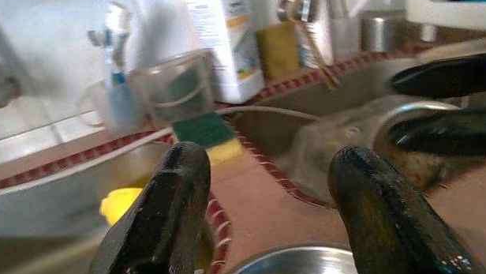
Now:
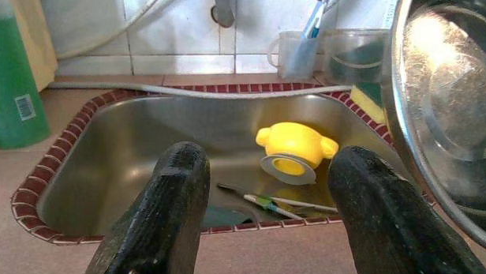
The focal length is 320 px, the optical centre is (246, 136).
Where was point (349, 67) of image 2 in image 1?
[164, 107]
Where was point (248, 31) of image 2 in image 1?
[54, 95]
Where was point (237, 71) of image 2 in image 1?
[64, 140]
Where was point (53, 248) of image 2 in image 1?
out of view
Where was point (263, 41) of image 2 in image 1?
[76, 100]
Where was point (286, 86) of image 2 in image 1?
[114, 143]
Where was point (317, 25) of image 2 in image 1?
[116, 70]
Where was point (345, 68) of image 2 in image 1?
[162, 109]
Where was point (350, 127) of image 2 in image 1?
hidden
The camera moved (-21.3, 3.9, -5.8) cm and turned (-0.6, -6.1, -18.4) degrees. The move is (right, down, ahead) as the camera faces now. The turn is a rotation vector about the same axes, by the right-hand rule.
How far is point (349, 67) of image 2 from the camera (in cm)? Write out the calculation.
In image 1: (164, 107)
Lens distortion: small
Corrected for the turn = (164, 107) rotated by (0.6, 6.1, 18.4) degrees = (212, 86)
Shift in x = 212 - 349 = -137 px
Pixels from centre = 212 - 246 = -34 px
Depth = (focal length * move right - pixels from centre * move ahead) / shift = (320 * (-21.3) - (-34) * (-5.8)) / (-137) = (-6816 - 197.2) / (-137) = -7013.2 / (-137) = 51.2 cm
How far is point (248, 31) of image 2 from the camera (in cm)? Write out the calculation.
In image 1: (54, 95)
Lens distortion: small
Corrected for the turn = (54, 95) rotated by (0.6, 6.1, 18.4) degrees = (118, 43)
Shift in x = 118 - 248 = -130 px
Pixels from centre = 118 - 246 = -128 px
Depth = (focal length * move right - pixels from centre * move ahead) / shift = (320 * (-21.3) - (-128) * (-5.8)) / (-130) = (-6816 - 742.4) / (-130) = -7558.4 / (-130) = 58.1 cm
